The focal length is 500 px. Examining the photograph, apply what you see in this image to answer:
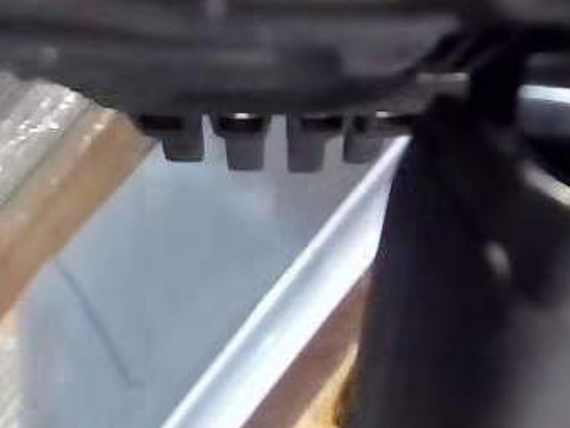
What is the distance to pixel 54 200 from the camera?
0.603m

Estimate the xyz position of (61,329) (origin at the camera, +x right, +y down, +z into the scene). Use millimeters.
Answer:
(-196, 101, 447)

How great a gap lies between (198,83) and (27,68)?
21 millimetres

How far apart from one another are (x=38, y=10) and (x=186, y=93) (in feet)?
0.080

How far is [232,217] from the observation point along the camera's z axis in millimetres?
361

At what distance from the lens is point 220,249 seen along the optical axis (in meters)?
0.352

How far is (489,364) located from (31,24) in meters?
0.057

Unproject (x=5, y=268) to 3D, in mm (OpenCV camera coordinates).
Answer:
(-345, 66, 624)

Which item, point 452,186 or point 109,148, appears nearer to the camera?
point 452,186

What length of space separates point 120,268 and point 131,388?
12.0cm

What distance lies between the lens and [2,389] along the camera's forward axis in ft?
2.713

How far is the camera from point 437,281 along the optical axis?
2.24 inches

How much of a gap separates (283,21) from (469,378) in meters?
0.041

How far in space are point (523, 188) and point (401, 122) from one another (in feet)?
0.133

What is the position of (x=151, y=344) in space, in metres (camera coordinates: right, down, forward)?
(-0.092, 0.089, 0.350)

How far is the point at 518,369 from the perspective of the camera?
0.162 ft

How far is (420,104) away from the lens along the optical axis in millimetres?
63

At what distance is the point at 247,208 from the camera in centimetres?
35.5

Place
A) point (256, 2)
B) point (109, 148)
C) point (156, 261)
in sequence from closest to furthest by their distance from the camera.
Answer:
1. point (256, 2)
2. point (156, 261)
3. point (109, 148)

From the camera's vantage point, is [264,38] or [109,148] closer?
[264,38]

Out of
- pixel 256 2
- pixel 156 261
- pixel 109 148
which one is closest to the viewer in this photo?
pixel 256 2

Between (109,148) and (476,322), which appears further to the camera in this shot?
(109,148)

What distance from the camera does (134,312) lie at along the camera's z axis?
38.2 centimetres
